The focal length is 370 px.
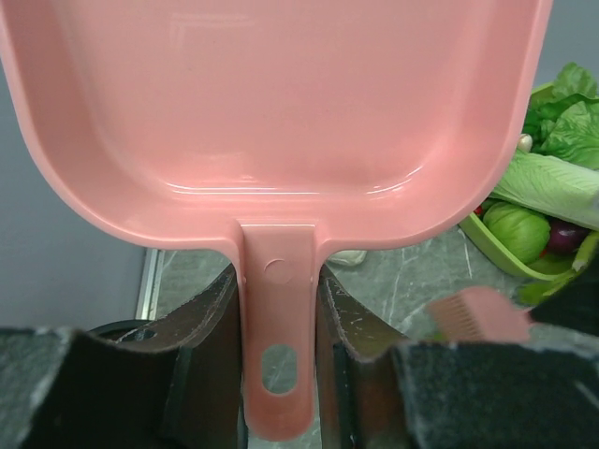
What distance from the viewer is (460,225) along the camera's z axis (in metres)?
0.617

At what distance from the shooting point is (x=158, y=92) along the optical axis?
116mm

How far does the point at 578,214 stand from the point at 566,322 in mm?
166

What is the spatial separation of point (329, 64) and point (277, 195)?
49 mm

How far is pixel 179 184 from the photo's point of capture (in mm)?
135

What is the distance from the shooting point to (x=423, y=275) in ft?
1.966

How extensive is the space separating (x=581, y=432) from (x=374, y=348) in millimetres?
41

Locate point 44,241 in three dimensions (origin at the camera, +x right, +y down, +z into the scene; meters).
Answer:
(-0.257, 0.015, 0.367)

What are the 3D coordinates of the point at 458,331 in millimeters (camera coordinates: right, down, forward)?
(220, 144, 501)

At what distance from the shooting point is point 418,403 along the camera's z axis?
0.032 meters

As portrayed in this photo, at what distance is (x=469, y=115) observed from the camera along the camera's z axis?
11.5cm

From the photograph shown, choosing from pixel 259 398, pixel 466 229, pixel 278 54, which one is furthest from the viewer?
pixel 466 229

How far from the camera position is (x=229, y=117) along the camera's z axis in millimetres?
120

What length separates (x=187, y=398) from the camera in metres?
0.062

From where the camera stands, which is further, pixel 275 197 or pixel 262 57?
pixel 275 197

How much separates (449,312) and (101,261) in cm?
48.1

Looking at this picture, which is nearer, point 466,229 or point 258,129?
point 258,129

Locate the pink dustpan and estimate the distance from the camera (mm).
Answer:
(281, 112), 118 mm
